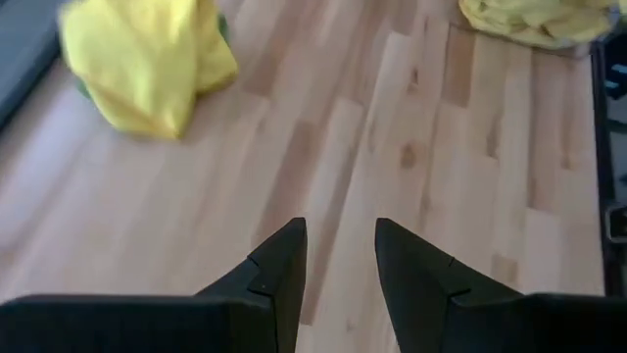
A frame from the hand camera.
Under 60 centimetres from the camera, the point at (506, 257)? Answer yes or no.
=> Yes.
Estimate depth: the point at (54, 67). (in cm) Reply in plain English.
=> Seen from the camera, the point at (54, 67) lies at a depth of 40.9 centimetres.
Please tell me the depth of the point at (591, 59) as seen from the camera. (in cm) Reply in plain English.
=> The point at (591, 59) appears at a camera distance of 49.6 centimetres.
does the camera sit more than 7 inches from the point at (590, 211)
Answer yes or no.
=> Yes.
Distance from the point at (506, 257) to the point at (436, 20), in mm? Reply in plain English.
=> The distance separating the point at (436, 20) and the point at (506, 257) is roughly 368 millimetres.
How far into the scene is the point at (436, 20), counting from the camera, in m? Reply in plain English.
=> The point at (436, 20) is at a depth of 0.498 metres.
